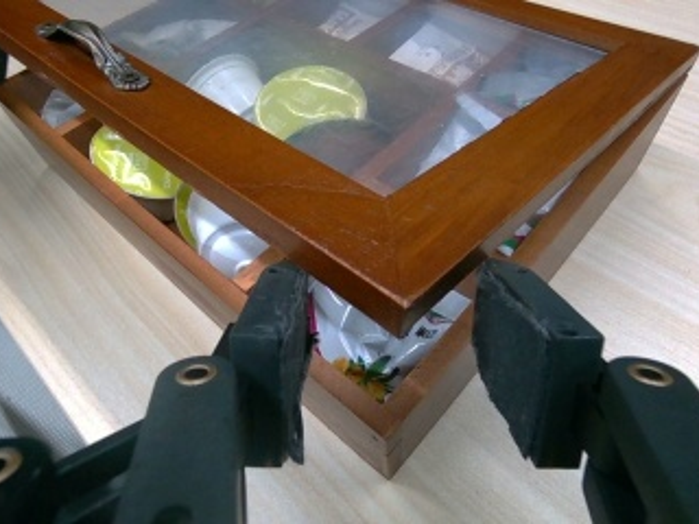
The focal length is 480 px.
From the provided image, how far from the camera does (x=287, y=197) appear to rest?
9.9 cm

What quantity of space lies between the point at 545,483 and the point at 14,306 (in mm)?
232

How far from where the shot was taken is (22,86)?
0.799 ft

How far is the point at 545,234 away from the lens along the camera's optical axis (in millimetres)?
148

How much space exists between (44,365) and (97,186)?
0.259 feet

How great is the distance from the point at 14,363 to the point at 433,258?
0.288m

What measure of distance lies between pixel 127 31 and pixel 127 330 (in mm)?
157

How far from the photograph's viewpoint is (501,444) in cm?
16.4

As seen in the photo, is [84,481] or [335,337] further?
[335,337]

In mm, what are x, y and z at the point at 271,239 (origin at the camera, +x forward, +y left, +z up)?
(99, 16, 5)

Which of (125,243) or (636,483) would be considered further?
(125,243)

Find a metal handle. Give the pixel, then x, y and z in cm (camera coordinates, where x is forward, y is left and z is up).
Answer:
[97,53], at (15.1, 8.0, 6.7)

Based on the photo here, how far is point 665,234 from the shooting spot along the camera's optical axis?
0.689ft

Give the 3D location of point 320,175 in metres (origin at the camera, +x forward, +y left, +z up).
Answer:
(0.107, 0.007, 0.019)

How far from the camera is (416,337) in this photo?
0.508ft

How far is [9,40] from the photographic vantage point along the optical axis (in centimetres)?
16.6

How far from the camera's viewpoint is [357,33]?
231mm

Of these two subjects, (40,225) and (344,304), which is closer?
(344,304)
